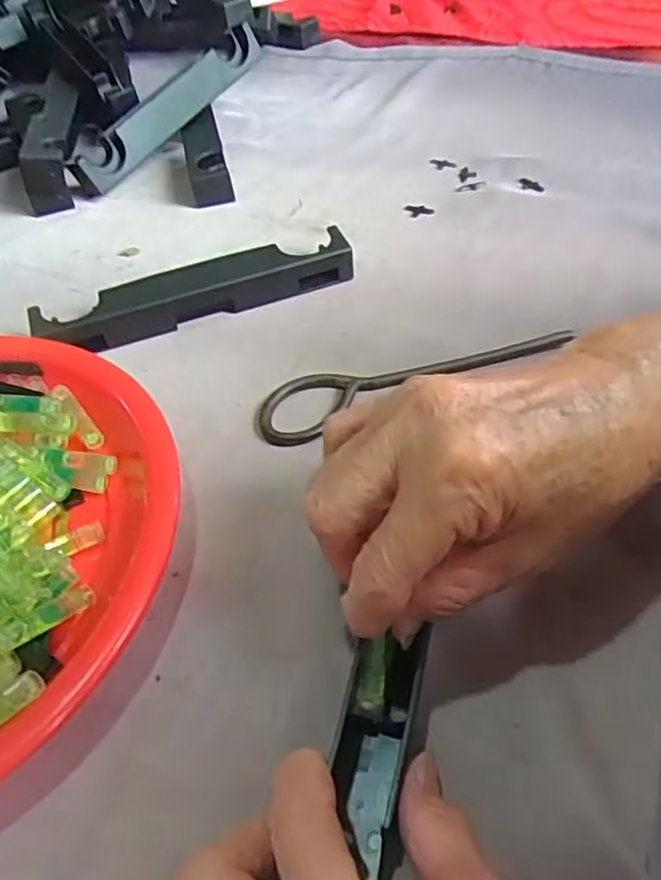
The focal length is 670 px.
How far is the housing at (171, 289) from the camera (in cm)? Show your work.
Edge pixels: (32, 336), (351, 252)
True size across the view ≈ 20.2 cm
Apparent size = √((351 − 32)² + (336 − 252)²) = 330 px
Distance = focal length × true size ÷ apparent size = 670 × 20.2 ÷ 330 = 41.0 cm
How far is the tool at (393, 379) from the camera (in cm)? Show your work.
Edge pixels: (271, 445), (572, 331)
True size across the view ≈ 17.4 cm
Apparent size = √((572 − 271)² + (445 − 331)²) = 322 px
Distance = focal length × true size ÷ apparent size = 670 × 17.4 ÷ 322 = 36.2 cm
